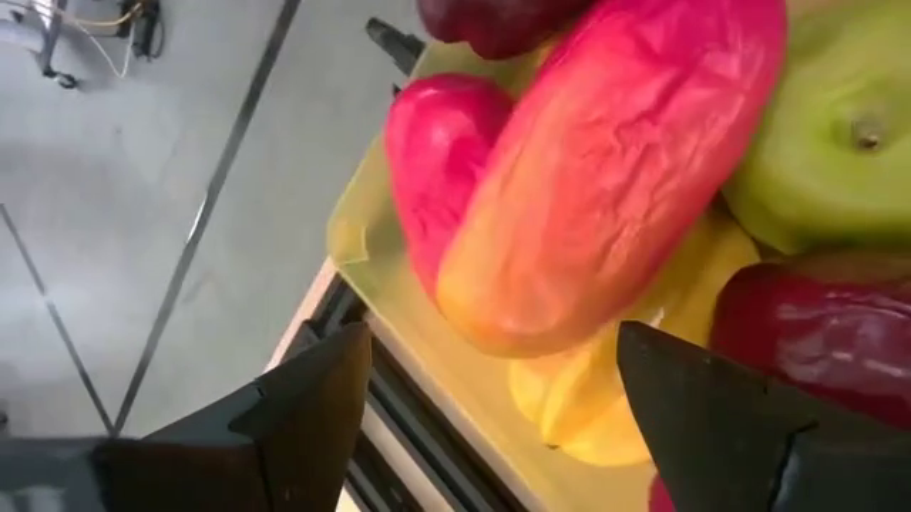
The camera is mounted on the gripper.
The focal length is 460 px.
If pixel rows were numbered from the bottom of the photo upward, which of the dark red fruit at pixel column 826, row 334 or the green apple at pixel column 840, row 128 would sit on a higher-numbered row?
Answer: The green apple
Treating the image as a 2D array with row 0 at the bottom, is the dark red fruit at pixel column 826, row 334 in a higher-numbered row than the green apple at pixel column 840, row 128?
Answer: No
Suppose the dark red fruit at pixel column 826, row 334 gets bumped rightward in the photo. Does that move it toward the centre?
Answer: No
If the mango at pixel column 598, row 171 were moved to the other side of the dark red fruit at pixel column 826, row 334, which way would it travel in the picture, left or right?
Answer: Right
To help someone find the green apple at pixel column 840, row 128, should I tell them to look right of the mango at pixel column 598, row 171 in the image?
Answer: Yes
Suppose two copies of the green apple at pixel column 840, row 128 slid sideways at the same speed in opposite directions. Which way, left or right, is the one that exits the photo first going?
Answer: Right
